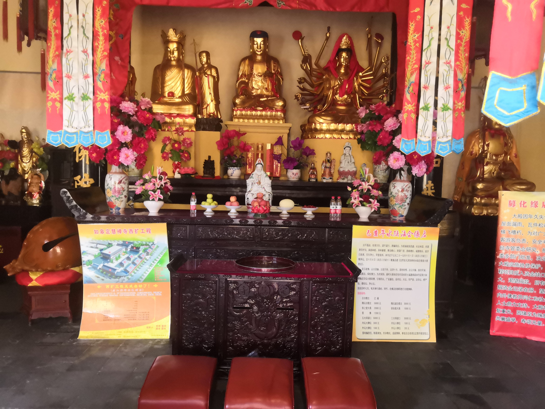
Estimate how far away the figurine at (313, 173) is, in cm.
535.8
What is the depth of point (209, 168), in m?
5.270
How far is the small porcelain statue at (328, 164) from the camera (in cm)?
536.6
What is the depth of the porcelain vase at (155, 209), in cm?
456.1
